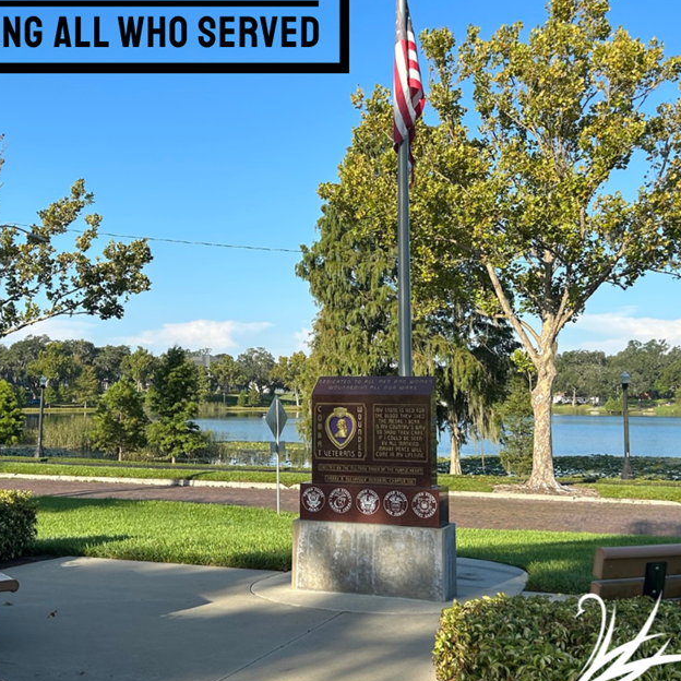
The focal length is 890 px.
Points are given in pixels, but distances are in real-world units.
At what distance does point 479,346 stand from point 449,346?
170cm

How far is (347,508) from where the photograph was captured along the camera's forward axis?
28.4ft

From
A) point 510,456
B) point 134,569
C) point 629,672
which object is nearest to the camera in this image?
point 629,672

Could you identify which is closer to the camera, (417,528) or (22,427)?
(417,528)

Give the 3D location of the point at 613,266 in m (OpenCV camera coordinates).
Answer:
(7.12, -1.93, 23.48)

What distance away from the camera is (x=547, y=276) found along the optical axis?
79.1 feet

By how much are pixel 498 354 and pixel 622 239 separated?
959 cm

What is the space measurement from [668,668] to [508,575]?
5960 mm

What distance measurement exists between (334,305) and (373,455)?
2369 cm

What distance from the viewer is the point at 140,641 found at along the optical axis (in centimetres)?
655

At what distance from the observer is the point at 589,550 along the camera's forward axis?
38.0ft

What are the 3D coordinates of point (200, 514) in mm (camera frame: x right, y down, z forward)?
(-2448, 3032, 15658)

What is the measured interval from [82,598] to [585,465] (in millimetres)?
31894

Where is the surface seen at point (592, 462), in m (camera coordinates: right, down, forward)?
(10.72, 5.18, 38.68)

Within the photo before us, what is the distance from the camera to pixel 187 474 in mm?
26267

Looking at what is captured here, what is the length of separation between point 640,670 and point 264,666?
9.91ft

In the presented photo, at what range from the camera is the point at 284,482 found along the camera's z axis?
24578 millimetres

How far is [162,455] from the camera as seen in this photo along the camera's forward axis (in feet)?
125

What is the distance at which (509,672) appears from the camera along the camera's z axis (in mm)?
3602

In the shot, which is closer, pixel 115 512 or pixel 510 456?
pixel 115 512

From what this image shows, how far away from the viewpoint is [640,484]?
25.3 metres

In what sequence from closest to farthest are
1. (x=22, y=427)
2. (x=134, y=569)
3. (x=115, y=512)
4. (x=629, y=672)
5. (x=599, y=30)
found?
(x=629, y=672) → (x=134, y=569) → (x=115, y=512) → (x=599, y=30) → (x=22, y=427)

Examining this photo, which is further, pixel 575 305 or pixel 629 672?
pixel 575 305
